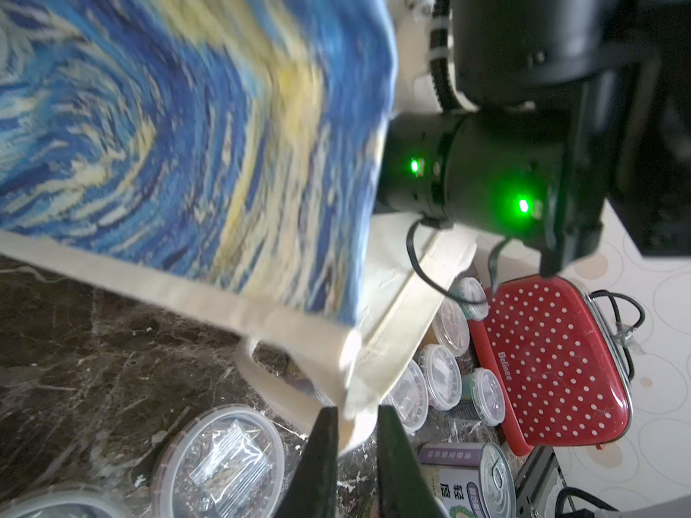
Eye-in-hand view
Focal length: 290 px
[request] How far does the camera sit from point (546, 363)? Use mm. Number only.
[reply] 450
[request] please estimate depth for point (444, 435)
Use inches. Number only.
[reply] 15.8
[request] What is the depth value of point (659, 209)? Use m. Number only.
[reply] 0.090
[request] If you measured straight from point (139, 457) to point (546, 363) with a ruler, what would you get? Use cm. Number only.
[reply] 52.2
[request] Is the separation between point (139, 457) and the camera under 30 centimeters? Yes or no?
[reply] yes
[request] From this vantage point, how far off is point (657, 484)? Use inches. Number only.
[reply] 20.2
